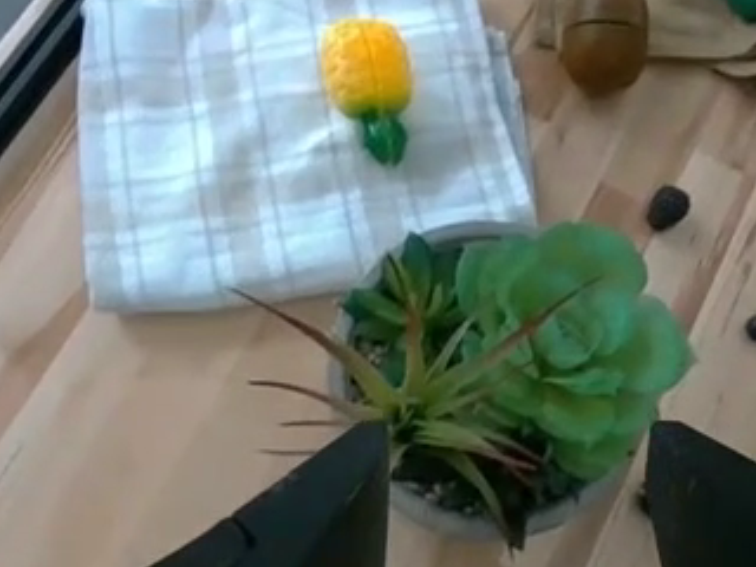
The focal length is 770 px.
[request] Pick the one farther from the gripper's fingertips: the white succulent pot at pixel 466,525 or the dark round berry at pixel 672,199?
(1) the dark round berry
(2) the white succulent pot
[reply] 1
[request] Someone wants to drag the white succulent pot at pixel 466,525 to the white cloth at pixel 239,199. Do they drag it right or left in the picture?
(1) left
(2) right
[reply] 1
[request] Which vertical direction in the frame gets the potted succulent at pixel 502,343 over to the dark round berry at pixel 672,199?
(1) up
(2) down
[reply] 1
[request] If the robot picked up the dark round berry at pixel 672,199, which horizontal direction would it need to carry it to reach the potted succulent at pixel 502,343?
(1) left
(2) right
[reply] 1
